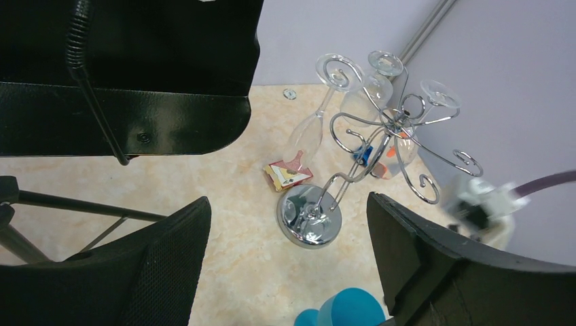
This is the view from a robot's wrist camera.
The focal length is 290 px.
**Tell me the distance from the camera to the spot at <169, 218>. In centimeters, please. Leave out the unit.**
11.0

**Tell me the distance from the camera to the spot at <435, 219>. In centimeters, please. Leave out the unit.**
77.4

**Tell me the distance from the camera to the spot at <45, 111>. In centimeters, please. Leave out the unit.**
11.8

